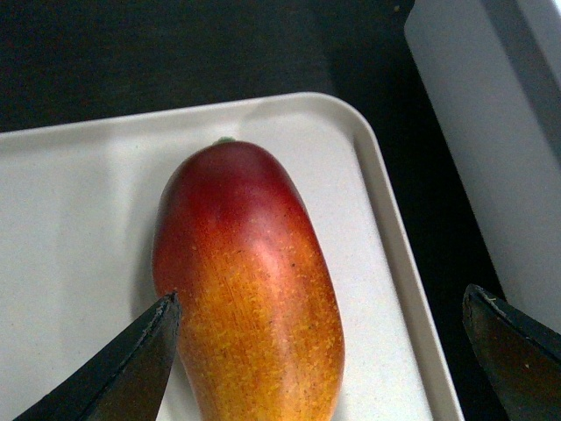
is it lined up with the mango @ 250,290 within 0.9 cm or not
no

